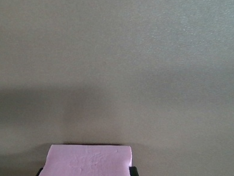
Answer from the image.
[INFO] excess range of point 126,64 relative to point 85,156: 4.5 cm.
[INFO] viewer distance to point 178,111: 19.3 cm.
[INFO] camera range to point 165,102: 19.1 cm.
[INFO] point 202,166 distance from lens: 20.0 cm.
